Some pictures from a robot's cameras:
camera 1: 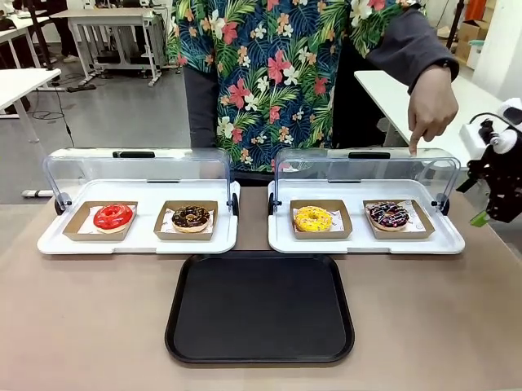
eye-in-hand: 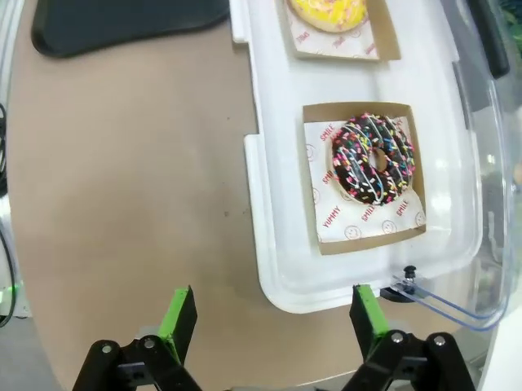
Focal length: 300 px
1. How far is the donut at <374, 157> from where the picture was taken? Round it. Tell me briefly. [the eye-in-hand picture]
Looks like 0.26 m.
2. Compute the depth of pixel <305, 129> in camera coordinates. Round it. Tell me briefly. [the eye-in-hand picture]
0.28 m from the camera.
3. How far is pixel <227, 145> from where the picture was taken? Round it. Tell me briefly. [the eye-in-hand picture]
0.29 m.
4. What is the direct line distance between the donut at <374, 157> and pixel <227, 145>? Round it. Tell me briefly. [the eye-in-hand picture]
Straight line: 0.14 m.
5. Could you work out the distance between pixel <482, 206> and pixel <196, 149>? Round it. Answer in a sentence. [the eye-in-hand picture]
It comes to 0.35 m.
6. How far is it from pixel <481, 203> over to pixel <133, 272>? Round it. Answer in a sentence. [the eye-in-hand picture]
They're about 0.43 m apart.
